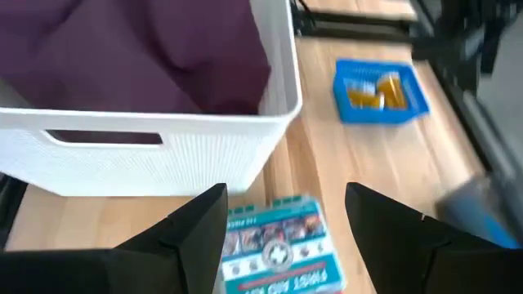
The maroon cloth at pixel [164, 56]: offset from the fingertips, in the hand frame? Tell me briefly.
Answer:
The fingertips need to go 12 centimeters to the left, 5 centimeters up and 20 centimeters forward.
Must the jaws be moved left so they line up with the white basket at pixel [215, 150]? (Y/N)
Answer:
Y.
How far forward is the white basket at pixel [215, 150], measured from the fingertips along where the gripper points? Tell me briefly.
Answer:
13 centimeters in the pointing direction.
